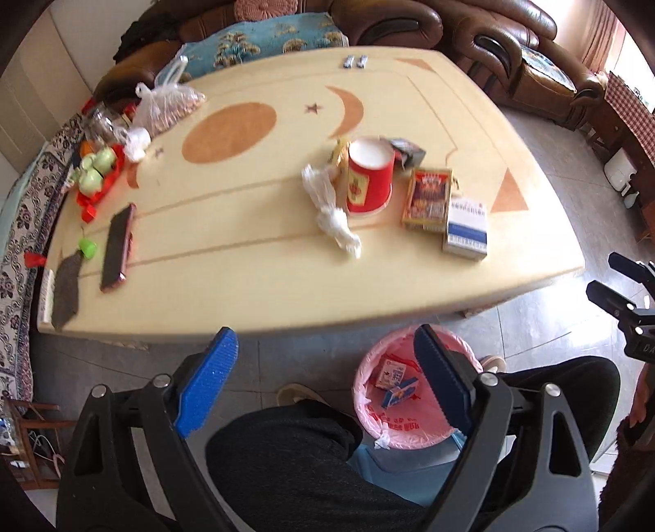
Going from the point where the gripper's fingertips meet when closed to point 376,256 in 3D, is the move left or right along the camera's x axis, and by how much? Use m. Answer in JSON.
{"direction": "right", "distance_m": 0.060}

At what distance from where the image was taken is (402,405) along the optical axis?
0.578 m

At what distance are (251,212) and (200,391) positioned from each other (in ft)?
0.999

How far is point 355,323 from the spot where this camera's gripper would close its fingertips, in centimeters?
16.7

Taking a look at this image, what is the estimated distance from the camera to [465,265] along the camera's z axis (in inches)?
11.68

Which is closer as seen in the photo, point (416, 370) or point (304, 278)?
point (304, 278)

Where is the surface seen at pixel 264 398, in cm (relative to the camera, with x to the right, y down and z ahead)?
(-19.2, 40.9, 66.6)

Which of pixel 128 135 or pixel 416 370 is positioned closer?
pixel 128 135

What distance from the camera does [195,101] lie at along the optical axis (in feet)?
1.531

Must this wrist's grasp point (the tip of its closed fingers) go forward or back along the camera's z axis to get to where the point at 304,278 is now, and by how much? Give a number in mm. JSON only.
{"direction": "forward", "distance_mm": 175}

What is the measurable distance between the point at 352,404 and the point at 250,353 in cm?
34.4

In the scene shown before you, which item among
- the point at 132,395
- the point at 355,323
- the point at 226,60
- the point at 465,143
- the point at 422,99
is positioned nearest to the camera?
the point at 132,395

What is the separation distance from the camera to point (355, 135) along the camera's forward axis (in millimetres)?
392

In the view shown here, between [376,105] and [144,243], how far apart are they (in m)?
0.503

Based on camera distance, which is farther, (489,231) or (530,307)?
(530,307)

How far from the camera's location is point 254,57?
797mm

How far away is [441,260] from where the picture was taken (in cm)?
30.1

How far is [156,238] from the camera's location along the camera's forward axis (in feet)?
1.136

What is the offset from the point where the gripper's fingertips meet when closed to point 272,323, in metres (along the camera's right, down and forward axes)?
(-0.065, 0.037, 0.157)

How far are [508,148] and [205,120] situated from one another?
0.658 metres

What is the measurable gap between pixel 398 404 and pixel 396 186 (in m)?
0.554

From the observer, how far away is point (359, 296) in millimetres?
293

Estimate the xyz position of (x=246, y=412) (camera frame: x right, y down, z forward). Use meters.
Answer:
(-0.252, 0.462, 0.651)

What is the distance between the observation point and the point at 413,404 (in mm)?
582

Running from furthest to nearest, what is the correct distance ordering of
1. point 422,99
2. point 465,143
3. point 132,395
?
1. point 422,99
2. point 465,143
3. point 132,395

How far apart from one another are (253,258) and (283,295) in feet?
0.215

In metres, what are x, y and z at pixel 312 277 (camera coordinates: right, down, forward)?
(-0.019, 0.018, 0.305)
